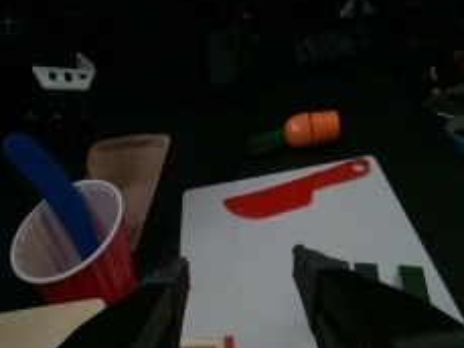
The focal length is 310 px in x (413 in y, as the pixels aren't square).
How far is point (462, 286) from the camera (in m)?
0.275
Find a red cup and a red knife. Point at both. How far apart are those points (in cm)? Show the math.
Red cup: pixel (43, 253), depth ~ 27.6 cm
Red knife: pixel (298, 193), depth ~ 37.9 cm
Gap across the image ~ 25.4 cm
Depth gap = 37.9 - 27.6 = 10.3 cm
Distance = sqrt(gap across the image**2 + depth gap**2) = sqrt(25.4**2 + 10.3**2) = 27.4 cm
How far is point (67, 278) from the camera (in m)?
0.227
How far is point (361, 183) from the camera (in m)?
0.373
